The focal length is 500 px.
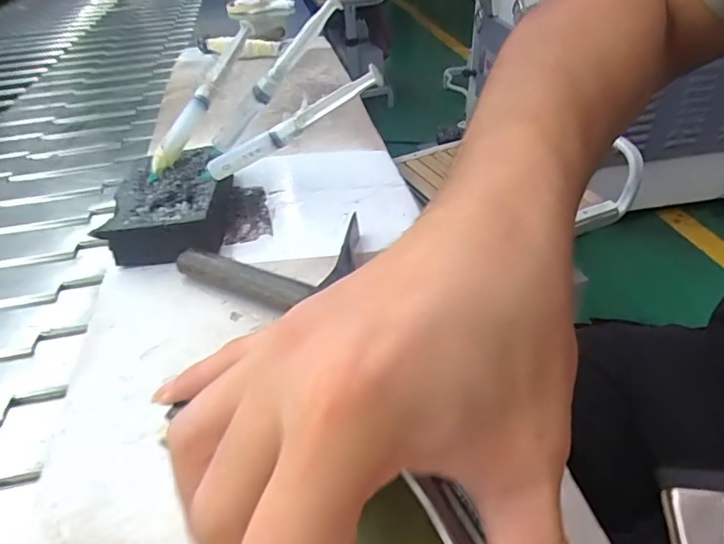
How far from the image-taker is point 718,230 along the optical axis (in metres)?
1.614

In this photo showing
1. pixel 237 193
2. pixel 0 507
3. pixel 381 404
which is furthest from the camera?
pixel 237 193

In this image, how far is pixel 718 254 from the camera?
1577 millimetres

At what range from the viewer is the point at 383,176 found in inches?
18.41

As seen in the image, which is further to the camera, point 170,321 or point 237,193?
point 237,193

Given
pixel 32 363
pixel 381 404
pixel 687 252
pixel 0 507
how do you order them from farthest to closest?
1. pixel 687 252
2. pixel 32 363
3. pixel 0 507
4. pixel 381 404

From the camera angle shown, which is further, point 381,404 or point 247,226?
point 247,226

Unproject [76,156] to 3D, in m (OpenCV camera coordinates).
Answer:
(-0.383, -0.154, 0.667)

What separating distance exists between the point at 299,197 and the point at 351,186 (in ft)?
0.164

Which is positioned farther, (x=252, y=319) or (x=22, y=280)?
(x=22, y=280)

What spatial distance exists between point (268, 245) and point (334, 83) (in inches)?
15.93

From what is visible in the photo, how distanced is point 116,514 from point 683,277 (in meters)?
1.792

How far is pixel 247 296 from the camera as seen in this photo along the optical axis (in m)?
0.333

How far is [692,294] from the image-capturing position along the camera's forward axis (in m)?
1.591

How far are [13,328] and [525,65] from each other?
42.9cm

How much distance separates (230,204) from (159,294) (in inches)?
4.33

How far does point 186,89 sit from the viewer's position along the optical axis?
27.05 inches

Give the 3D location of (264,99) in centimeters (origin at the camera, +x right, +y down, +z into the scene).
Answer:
(-7.8, -13.8, 39.7)

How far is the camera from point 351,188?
17.89 inches

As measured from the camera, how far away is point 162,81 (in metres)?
0.929

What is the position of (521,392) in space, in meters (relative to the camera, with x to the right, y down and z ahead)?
(0.043, 0.033, 0.135)

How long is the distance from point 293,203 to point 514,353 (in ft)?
1.073

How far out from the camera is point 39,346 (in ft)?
1.290
